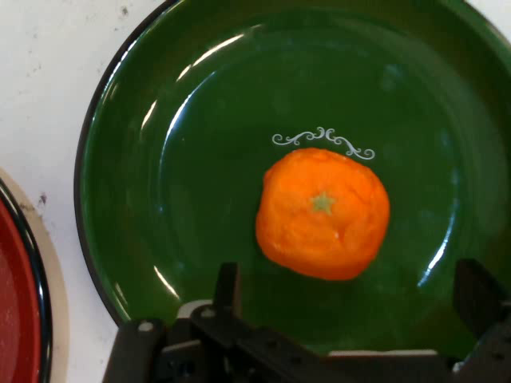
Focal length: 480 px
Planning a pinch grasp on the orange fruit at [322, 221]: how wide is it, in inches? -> 2.2
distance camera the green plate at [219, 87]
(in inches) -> 10.5
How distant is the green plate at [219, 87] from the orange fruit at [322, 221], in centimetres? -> 10.5
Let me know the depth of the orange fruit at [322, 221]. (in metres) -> 0.206
